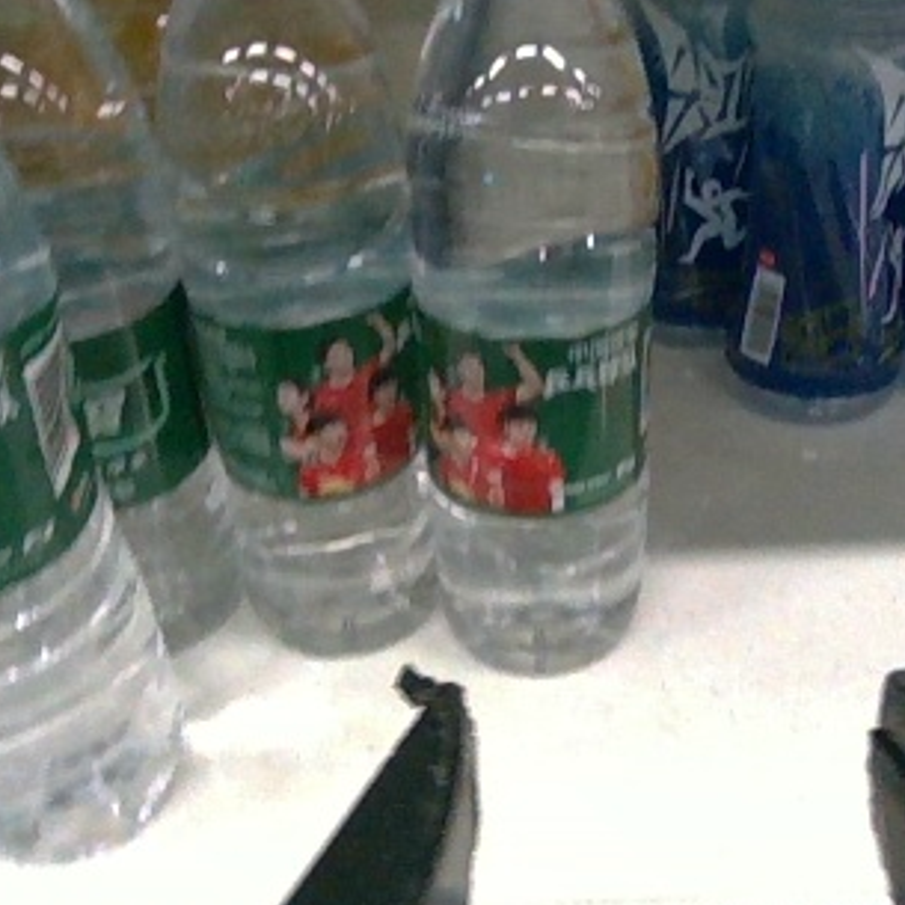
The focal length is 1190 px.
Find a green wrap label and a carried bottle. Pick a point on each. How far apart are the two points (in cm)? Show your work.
Green wrap label: pixel (538, 422), depth ≈ 29.5 cm
Carried bottle: pixel (532, 129), depth ≈ 26.4 cm
Difference across the image ≈ 6.5 cm
Depth difference = 29.5 − 26.4 = 3.1 cm
Distance = √(difference across the image² + depth difference²) = √(6.5² + 3.1²) = 7.2 cm
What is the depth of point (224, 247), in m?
0.28
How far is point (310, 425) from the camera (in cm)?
30.4
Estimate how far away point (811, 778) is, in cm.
31.7
